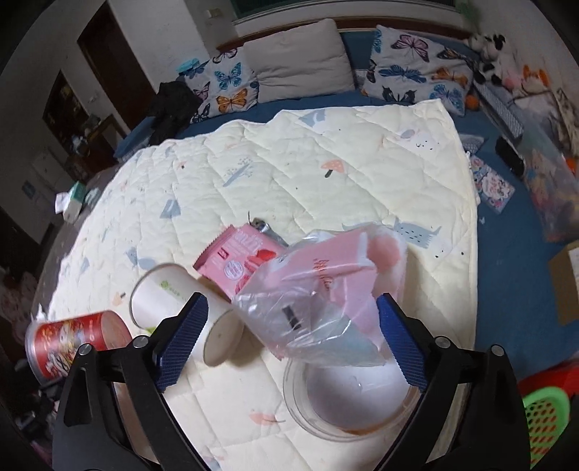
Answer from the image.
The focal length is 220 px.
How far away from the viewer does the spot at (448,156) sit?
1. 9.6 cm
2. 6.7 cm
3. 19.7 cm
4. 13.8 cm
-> 3.
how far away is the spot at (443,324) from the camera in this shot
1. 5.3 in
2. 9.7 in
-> 1.
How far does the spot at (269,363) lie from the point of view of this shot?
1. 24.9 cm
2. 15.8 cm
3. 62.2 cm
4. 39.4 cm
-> 2.
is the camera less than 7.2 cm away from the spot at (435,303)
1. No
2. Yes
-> 1.
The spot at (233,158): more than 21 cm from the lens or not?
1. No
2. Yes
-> 2.
